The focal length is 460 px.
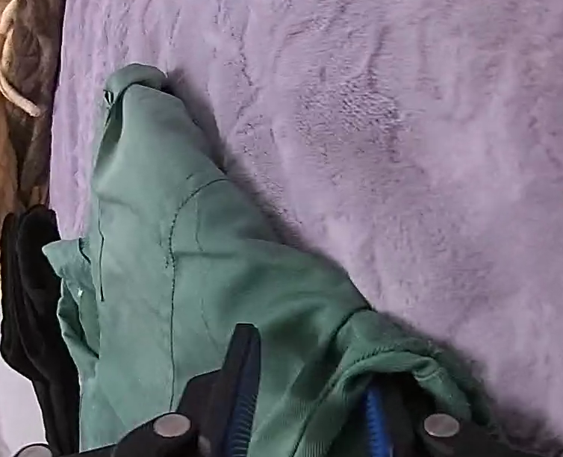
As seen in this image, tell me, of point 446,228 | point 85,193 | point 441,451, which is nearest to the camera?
point 441,451

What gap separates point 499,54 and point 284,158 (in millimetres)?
75

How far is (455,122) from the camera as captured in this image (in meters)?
0.089

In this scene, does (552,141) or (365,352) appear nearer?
(552,141)

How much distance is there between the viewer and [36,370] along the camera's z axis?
510 mm

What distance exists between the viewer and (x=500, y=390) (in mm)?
83

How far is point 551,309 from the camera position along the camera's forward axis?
2.88 inches

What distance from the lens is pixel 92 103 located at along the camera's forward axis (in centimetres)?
36.6

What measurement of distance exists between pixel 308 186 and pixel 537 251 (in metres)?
0.070

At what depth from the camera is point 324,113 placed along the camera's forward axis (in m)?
0.124

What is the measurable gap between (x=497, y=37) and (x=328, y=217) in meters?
0.065

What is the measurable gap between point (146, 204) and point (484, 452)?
0.153 m

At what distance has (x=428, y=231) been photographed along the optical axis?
0.097 meters

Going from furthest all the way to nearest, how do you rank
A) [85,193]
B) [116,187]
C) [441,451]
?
[85,193] > [116,187] > [441,451]

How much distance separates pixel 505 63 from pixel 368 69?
3.9cm

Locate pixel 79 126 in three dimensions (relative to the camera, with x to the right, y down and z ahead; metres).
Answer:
(-0.201, -0.100, 0.418)

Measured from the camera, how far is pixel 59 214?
1.765 ft

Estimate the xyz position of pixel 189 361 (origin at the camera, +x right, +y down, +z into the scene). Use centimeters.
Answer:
(-3.5, 5.0, 16.6)

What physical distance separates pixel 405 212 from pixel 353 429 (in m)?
0.061

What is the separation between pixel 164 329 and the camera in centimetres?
18.0

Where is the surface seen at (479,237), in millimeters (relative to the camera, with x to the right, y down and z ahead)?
(39, 2, 86)

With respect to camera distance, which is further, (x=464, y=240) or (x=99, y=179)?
(x=99, y=179)

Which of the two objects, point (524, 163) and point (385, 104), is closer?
point (524, 163)
